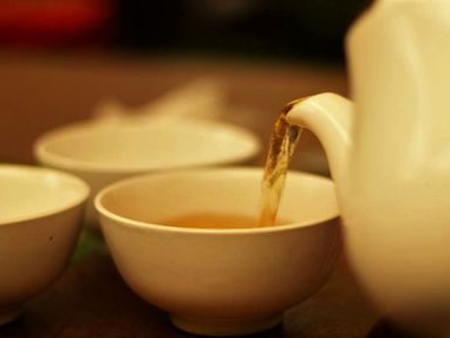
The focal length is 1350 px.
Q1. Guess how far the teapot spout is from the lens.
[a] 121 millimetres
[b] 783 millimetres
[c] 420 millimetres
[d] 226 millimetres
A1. c

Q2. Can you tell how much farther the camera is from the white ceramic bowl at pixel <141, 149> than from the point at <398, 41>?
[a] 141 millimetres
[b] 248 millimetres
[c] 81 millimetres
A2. b

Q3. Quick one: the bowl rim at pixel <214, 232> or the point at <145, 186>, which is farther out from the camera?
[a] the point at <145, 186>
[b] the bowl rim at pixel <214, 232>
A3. a

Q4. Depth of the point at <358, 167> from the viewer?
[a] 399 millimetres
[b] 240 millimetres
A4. a

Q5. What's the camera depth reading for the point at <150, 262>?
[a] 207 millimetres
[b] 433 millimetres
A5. b

